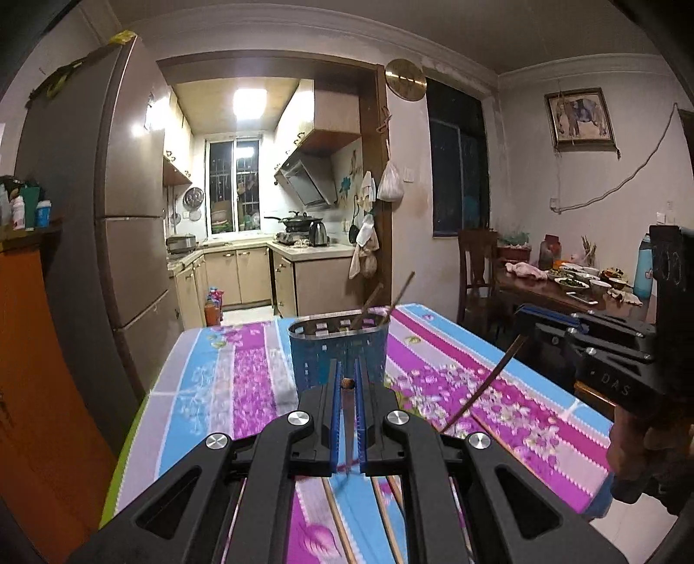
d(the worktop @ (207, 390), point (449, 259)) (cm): 188
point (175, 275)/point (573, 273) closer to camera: point (573, 273)
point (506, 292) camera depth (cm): 110
